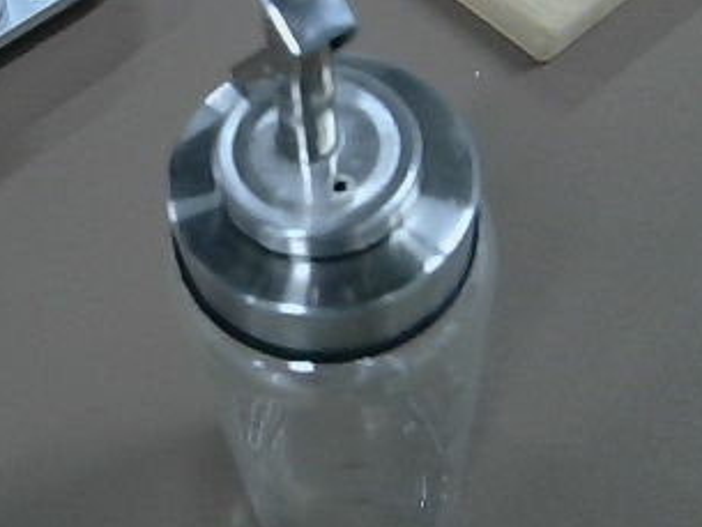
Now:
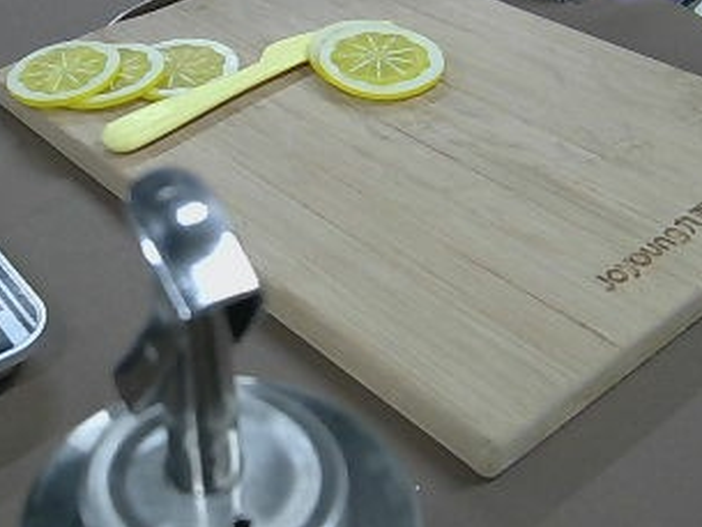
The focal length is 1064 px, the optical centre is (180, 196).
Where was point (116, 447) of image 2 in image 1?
[236, 126]
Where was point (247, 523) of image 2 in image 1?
[343, 184]
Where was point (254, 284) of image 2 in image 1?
[350, 23]
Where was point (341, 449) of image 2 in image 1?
[416, 118]
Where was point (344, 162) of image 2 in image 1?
out of view
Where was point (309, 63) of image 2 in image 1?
out of view
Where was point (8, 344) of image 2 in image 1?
out of view
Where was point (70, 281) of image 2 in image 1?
out of view
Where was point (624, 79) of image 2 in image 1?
out of view
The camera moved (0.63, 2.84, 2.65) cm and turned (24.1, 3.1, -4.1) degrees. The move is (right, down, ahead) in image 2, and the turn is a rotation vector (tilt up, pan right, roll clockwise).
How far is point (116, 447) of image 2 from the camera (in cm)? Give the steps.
Match in image 1: (236, 126)
Lens distortion: small
Corrected for the turn = (236, 126) rotated by (-24.1, -3.1, 4.1) degrees = (168, 592)
Parallax in y = 592 - 447 = 145 px
Pixels from centre = 592 - 196 = 396 px
Depth = (focal length * move down - pixels from centre * move ahead) / parallax = (1064 * 2.84 - 396 * 2.65) / 145 = (3021.76 - 1049.4) / 145 = 1972.36 / 145 = 13.6 cm
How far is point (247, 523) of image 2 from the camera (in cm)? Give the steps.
Match in image 1: (343, 184)
Lens distortion: small
Corrected for the turn = (343, 184) rotated by (-24.1, -3.1, 4.1) degrees = (279, 667)
Parallax in y = 667 - 523 = 144 px
Pixels from centre = 667 - 196 = 471 px
Depth = (focal length * move down - pixels from centre * move ahead) / parallax = (1064 * 2.84 - 471 * 2.65) / 144 = (3021.76 - 1248.15) / 144 = 1773.61 / 144 = 12.3 cm
